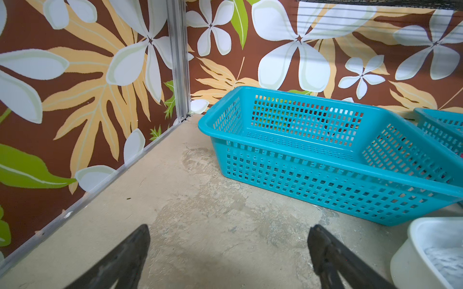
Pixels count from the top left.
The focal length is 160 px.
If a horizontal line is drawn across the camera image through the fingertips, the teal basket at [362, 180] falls above it.
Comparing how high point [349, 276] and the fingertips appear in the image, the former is lower.
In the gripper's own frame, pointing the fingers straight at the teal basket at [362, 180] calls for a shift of 0.160 m to the right and 0.039 m down.
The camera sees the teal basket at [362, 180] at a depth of 0.197 m.
